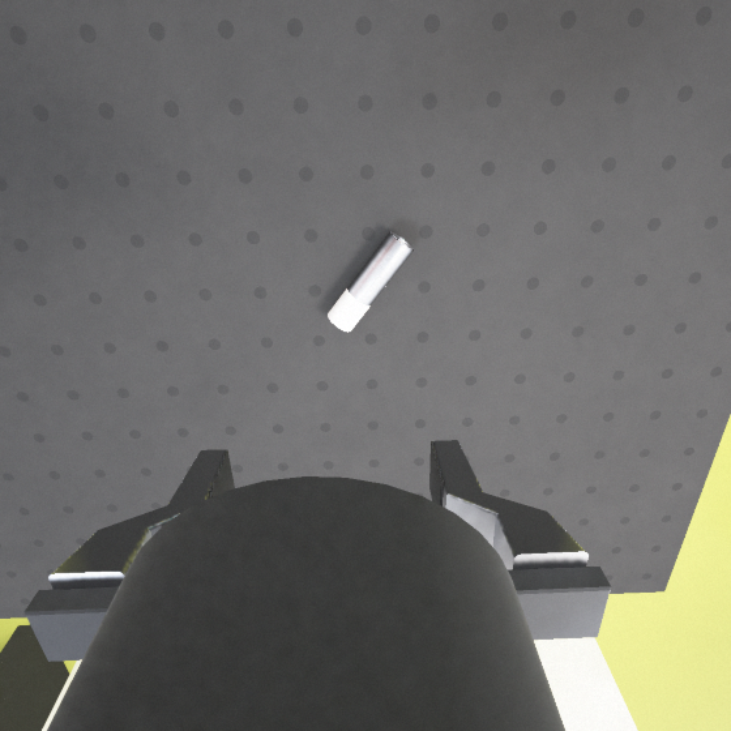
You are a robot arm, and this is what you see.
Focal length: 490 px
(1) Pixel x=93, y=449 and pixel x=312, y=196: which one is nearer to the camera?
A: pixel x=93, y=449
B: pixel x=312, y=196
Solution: B
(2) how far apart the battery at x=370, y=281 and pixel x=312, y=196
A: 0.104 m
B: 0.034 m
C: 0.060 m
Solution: C
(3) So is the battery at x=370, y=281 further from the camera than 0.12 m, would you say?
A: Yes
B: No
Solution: A
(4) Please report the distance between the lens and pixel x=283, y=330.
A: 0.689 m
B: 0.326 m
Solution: B
